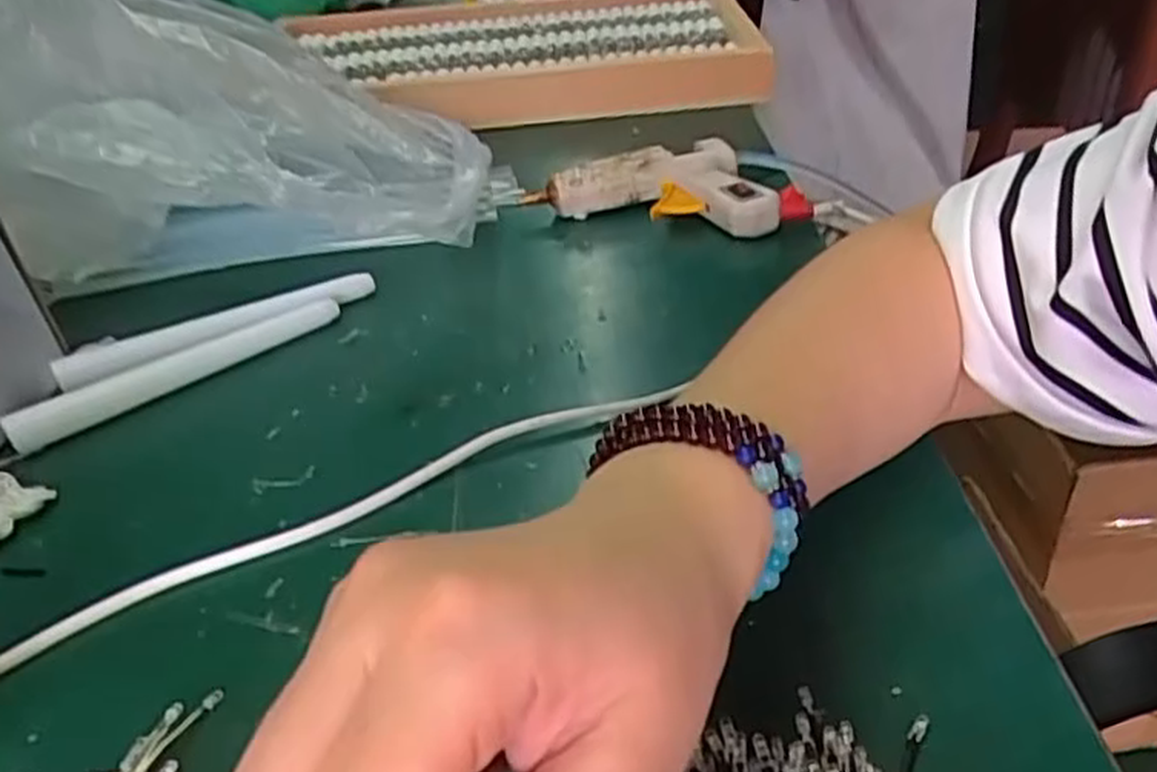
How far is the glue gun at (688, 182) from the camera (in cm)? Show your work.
Edges: (552, 175), (812, 202)
Actual size ≈ 16.6 cm
Size in pixels = √((812 − 552)² + (202 − 175)²) = 261 px
Focal length ≈ 890 px
Depth = focal length × actual size ÷ size in pixels = 890 × 16.6 ÷ 261 = 56.6 cm
